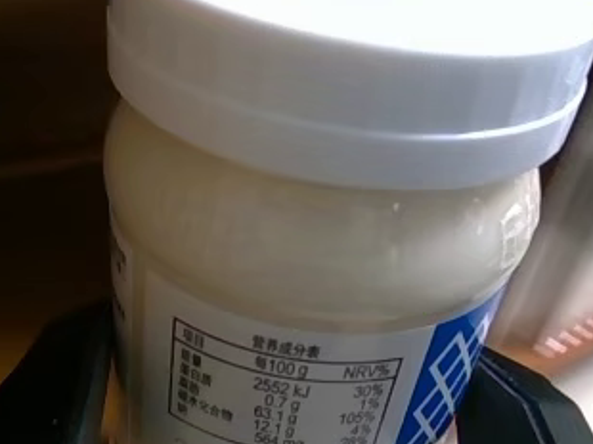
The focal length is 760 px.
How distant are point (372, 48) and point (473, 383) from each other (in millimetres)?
56

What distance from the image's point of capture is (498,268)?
82 mm

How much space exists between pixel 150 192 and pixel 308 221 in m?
0.017

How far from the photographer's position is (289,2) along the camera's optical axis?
0.222 ft

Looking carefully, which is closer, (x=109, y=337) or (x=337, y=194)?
(x=337, y=194)

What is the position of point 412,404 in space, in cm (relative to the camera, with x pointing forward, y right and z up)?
(8.8, 1.3, -2.1)

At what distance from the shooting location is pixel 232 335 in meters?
0.079

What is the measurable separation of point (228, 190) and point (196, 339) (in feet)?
0.062

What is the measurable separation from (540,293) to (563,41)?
0.438 feet

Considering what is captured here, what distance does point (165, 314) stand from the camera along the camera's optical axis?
0.270 feet

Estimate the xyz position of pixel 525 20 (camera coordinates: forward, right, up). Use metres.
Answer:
(0.074, 0.021, 0.019)

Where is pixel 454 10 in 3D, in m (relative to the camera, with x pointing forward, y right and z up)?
(0.073, 0.014, 0.019)

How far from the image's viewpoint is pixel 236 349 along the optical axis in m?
0.080

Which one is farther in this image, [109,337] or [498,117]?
[109,337]

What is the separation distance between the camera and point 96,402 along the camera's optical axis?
0.089 metres

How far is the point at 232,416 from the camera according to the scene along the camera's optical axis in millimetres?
85

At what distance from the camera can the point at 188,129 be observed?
0.070 m

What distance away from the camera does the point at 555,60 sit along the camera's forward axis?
2.72 inches

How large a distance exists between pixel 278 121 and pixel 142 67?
0.015m

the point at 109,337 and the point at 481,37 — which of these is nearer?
the point at 481,37
